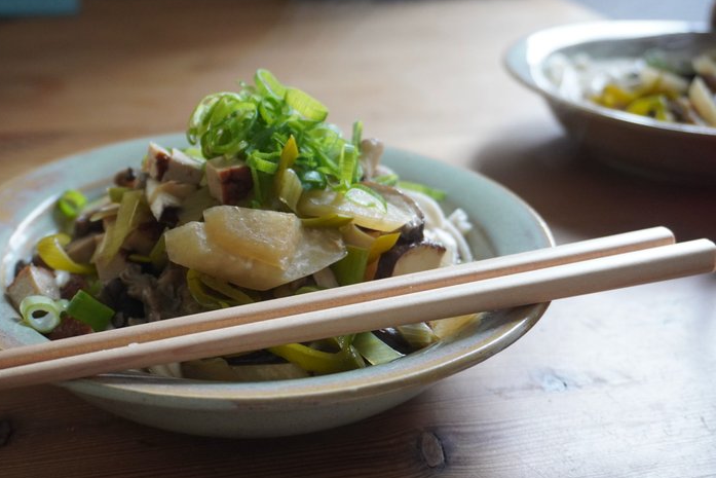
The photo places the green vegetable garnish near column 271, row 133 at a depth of 16.0 inches.
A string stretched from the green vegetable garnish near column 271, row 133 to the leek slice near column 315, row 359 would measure 3.6 inches.
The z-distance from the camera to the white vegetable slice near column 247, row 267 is 14.5 inches.
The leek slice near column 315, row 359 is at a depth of 14.1 inches.
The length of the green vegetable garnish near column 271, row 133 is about 2.4 inches.
